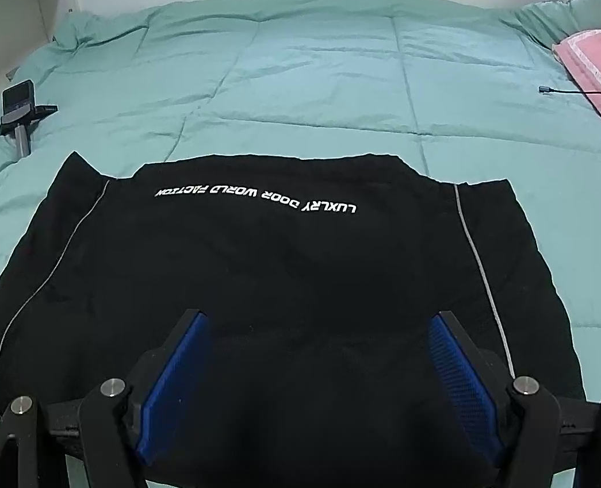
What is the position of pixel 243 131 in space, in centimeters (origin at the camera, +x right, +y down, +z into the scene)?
(-9.9, -19.2, 58.6)

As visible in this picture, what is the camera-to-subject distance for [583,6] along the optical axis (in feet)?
2.101

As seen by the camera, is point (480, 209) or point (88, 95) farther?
point (88, 95)

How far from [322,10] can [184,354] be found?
116.4cm

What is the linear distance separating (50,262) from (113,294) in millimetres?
116

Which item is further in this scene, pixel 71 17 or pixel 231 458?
pixel 71 17

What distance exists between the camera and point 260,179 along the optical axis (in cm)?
35.5

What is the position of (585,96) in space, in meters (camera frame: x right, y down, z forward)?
(0.689, -0.352, 0.604)

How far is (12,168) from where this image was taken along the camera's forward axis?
0.606m

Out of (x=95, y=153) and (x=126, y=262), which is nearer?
(x=126, y=262)

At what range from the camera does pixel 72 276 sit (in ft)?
1.019

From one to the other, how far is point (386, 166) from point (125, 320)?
29.3 centimetres

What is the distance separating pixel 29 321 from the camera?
0.271 metres

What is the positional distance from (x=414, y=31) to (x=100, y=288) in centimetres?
98.7

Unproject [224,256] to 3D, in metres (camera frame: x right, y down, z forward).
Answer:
(-0.066, 0.011, 0.307)

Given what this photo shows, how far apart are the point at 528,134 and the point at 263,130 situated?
479mm

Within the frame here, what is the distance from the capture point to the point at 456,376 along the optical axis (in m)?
0.092

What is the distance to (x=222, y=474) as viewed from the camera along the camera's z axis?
202 mm

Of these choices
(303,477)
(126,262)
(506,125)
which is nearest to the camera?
(303,477)

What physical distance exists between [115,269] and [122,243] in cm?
3.1

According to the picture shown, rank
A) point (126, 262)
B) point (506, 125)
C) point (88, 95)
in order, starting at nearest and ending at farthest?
point (126, 262) → point (506, 125) → point (88, 95)

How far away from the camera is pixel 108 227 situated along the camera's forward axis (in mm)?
347

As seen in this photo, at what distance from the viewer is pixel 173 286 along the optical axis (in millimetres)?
291
